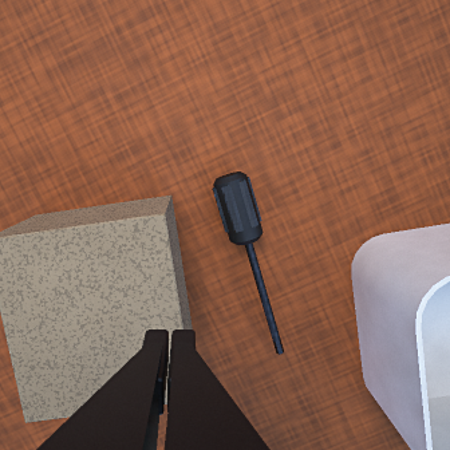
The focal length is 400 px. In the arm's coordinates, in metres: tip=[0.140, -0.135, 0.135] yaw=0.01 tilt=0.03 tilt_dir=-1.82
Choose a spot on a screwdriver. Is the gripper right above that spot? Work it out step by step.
Screwdriver: at (245, 232)
Where the gripper would land: (180, 246)
Offset right in the image ≈ 0.040 m
Offset up in the image ≈ 0.015 m
Image right, in the arm's axes = (cos(yaw), sin(yaw)) = (cos(0.01), sin(0.01)) = (1.000, 0.010)
Image up, in the arm's axes = (-sin(yaw), cos(yaw)) = (-0.010, 1.000)
Move = offset right × image right + offset up × image up = 0.040 × (1.000, 0.010) + 0.015 × (-0.010, 1.000) = (0.040, 0.015) m
Target = tip + move = (0.140, -0.135) + (0.040, 0.015) = (0.180, -0.120) m
Distance to move = √(0.040² + 0.015²) = 0.043 m
Lined up (within 0.02 m)? 0.043 ≥ 0.02, so no
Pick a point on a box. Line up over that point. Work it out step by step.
Box: at (85, 296)
Where the gripper would land: (180, 246)
Offset right in the image ≈ -0.046 m
Offset up in the image ≈ -0.008 m
Image right, in the arm's axes = (cos(yaw), sin(yaw)) = (cos(0.01), sin(0.01)) = (1.000, 0.010)
Image up, in the arm's axes = (-sin(yaw), cos(yaw)) = (-0.010, 1.000)
Move = offset right × image right + offset up × image up = -0.046 × (1.000, 0.010) + (-0.008) × (-0.010, 1.000) = (-0.046, -0.008) m
Target = tip + move = (0.140, -0.135) + (-0.046, -0.008) = (0.094, -0.143) m
Distance to move = √((-0.046)² + (-0.008)²) = 0.047 m
Lined up before moving (within 0.02 m)? 0.047 ≥ 0.02, so no
